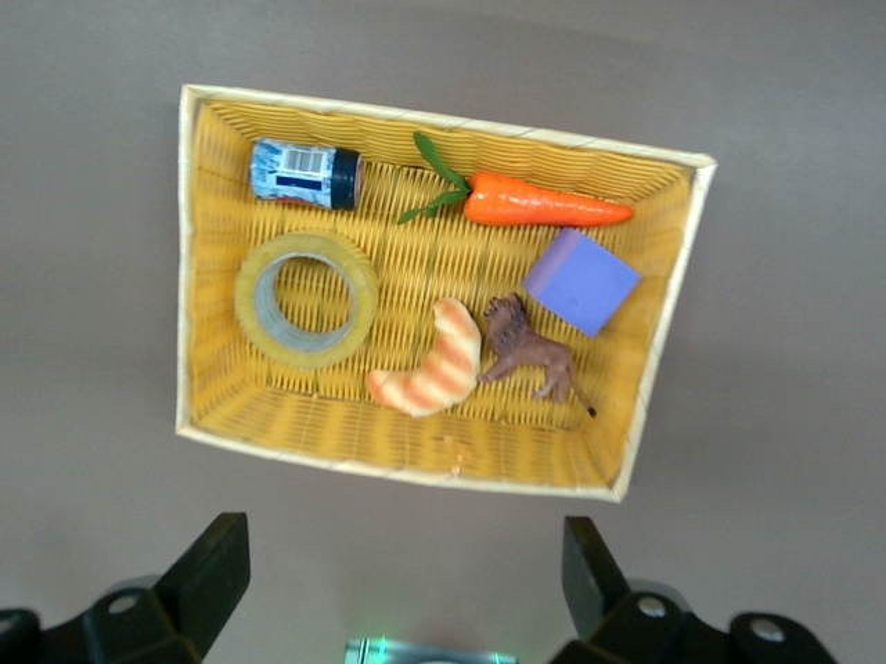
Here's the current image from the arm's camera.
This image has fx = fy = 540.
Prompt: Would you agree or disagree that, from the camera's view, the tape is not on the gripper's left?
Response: disagree

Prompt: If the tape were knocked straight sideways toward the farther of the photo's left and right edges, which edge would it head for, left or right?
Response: right

